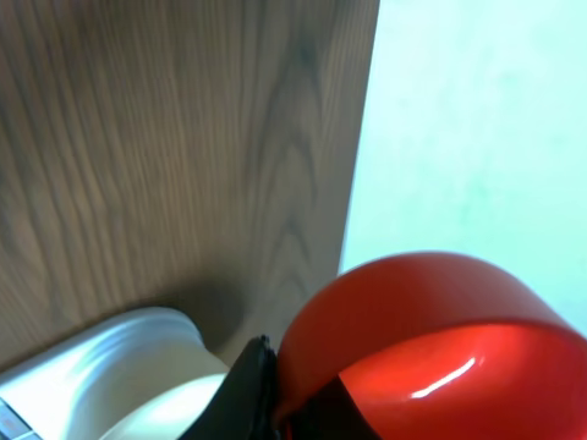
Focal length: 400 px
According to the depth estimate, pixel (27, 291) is 11.4 inches from the camera.
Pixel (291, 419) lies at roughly 2.8 inches from the camera.
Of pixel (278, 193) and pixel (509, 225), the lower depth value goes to pixel (509, 225).
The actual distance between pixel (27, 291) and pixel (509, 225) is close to 16.0 inches.
